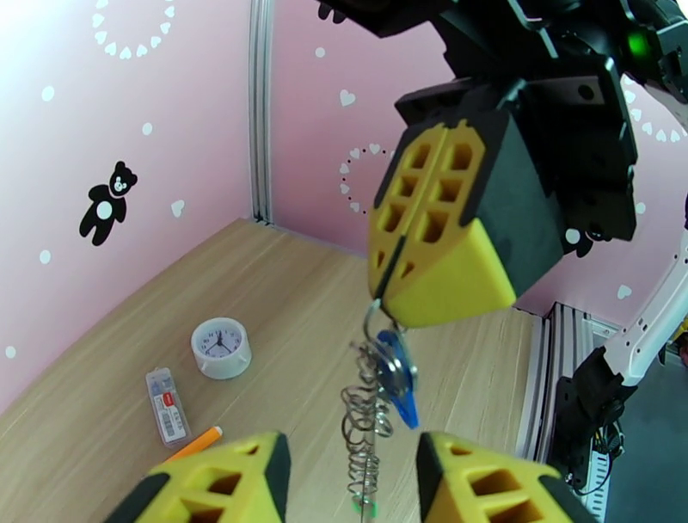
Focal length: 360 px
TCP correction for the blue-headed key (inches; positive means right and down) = (+0.5, -0.1)
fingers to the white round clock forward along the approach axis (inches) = 12.7
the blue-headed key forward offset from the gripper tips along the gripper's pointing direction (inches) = 0.9
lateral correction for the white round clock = left
